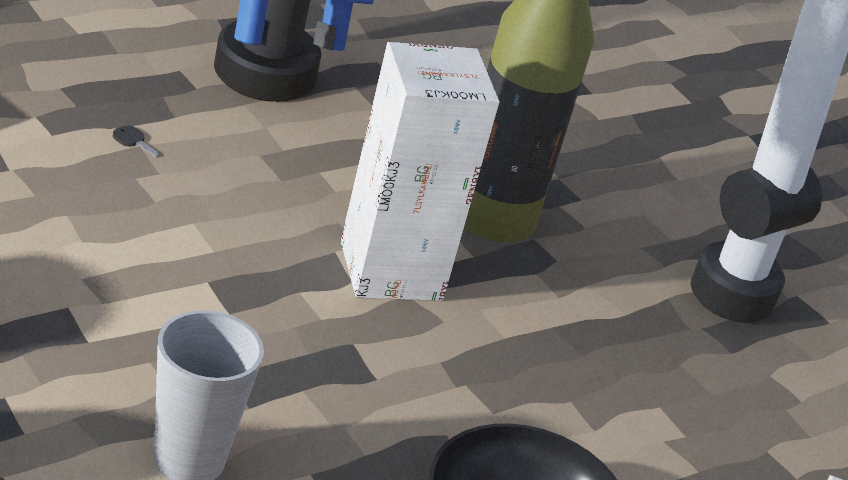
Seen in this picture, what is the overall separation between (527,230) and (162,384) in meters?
0.446

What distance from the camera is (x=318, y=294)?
56.53 inches

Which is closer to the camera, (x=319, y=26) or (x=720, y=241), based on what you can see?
(x=319, y=26)

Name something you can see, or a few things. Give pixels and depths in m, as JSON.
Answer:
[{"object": "key", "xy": [132, 138], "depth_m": 1.542}]

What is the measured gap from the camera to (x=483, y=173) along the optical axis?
1511mm

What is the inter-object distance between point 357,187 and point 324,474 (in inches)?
10.49

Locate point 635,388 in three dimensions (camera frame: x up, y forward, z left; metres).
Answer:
(-0.115, 1.427, -0.163)

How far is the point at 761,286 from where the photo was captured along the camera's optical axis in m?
1.511

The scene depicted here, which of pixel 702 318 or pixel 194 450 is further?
pixel 702 318

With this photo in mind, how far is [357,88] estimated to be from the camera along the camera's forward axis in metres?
1.685

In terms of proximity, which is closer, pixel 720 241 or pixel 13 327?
pixel 13 327

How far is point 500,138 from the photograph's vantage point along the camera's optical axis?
148.6cm

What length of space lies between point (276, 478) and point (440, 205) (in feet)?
0.848

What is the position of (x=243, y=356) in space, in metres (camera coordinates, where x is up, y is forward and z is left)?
(-0.078, 1.232, 0.120)

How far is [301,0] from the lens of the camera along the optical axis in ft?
5.256

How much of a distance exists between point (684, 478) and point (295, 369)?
0.297 meters

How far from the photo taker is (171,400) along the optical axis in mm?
1197

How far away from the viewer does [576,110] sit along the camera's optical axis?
1737mm
